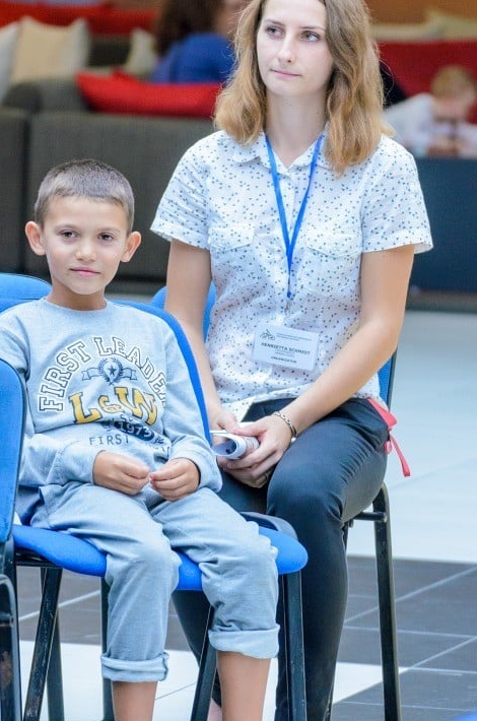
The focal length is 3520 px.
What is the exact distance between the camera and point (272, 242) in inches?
207

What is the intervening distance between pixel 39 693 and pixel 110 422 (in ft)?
2.39

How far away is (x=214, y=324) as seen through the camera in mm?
5396

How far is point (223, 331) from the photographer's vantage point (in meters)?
5.34

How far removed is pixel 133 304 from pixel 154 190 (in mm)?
12030

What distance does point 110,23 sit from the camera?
76.3 feet

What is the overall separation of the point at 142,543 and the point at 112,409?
36 centimetres

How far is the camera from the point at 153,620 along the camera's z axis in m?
4.34

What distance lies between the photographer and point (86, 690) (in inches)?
229

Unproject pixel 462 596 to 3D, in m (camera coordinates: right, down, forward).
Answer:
(0.46, 0.48, 7.18)

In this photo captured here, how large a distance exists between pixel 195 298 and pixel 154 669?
1.12 meters

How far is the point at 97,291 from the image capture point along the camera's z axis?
4.79 metres

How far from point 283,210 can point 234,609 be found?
39.5 inches

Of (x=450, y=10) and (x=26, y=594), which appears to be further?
(x=450, y=10)

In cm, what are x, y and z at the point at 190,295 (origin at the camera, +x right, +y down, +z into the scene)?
(-7, -10, 537)

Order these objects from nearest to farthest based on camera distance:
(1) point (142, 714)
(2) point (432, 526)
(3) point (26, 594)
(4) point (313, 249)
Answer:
1. (1) point (142, 714)
2. (4) point (313, 249)
3. (3) point (26, 594)
4. (2) point (432, 526)

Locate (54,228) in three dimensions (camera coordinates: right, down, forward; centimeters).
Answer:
(-25, -18, 473)

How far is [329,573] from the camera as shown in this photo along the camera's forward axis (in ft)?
15.8

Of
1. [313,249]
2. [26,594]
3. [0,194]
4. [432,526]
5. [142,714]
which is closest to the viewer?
[142,714]

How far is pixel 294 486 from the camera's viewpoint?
4796 mm

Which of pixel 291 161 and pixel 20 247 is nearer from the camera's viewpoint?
pixel 291 161

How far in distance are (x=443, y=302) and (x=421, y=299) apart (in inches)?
4.8

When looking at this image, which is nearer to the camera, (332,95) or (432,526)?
(332,95)
